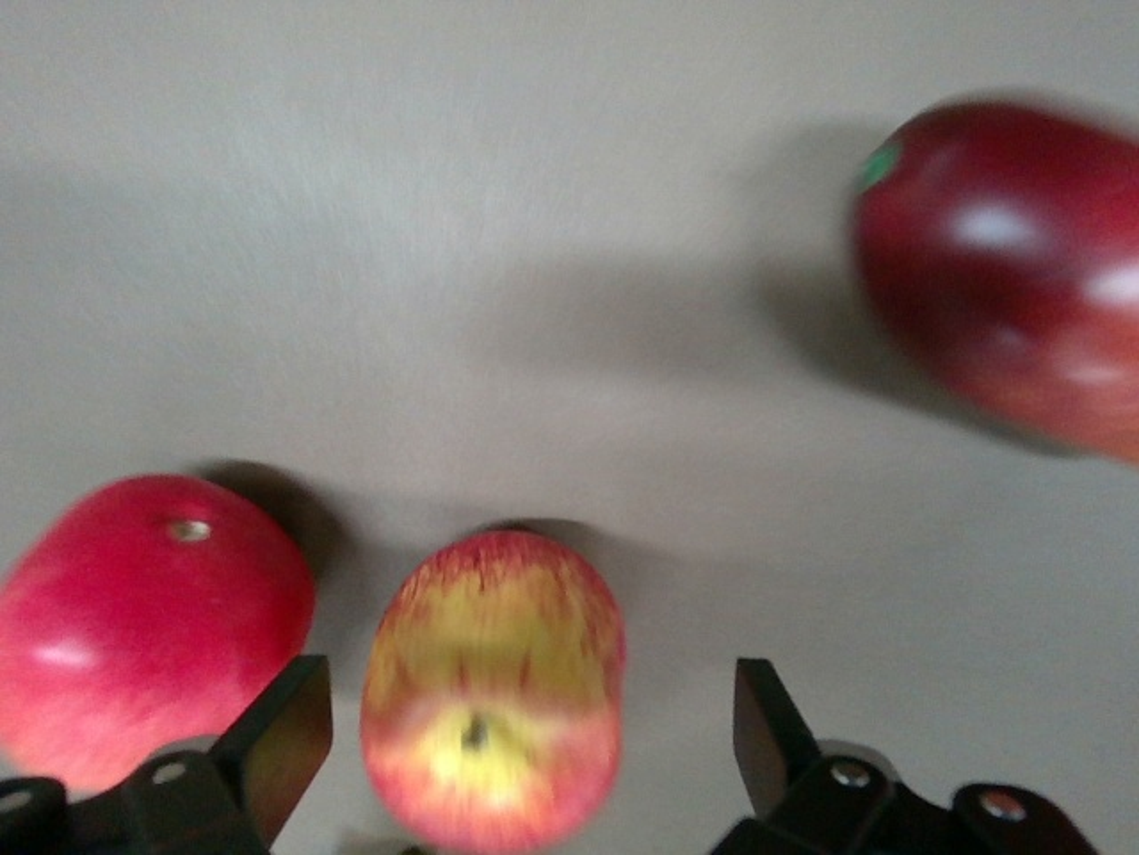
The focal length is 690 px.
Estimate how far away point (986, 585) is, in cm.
20.5
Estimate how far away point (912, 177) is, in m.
0.145
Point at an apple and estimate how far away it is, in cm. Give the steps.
Location: (493, 684)
Edge pixels: (363, 686), (621, 697)
Apparent size = √((621 - 363)² + (697 - 686)²) = 258 px
Physical size ≈ 6.1 cm
Depth = focal length · physical size / apparent size = 690 · 6.1 / 258 = 16.3 cm
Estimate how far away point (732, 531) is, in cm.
20.6
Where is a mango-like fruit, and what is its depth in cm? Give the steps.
Location: (1015, 266)
Edge pixels: (995, 102), (995, 415)
Apparent size = 415 - 102 = 313 px
Physical size ≈ 6.7 cm
Depth = focal length · physical size / apparent size = 690 · 6.7 / 313 = 14.8 cm
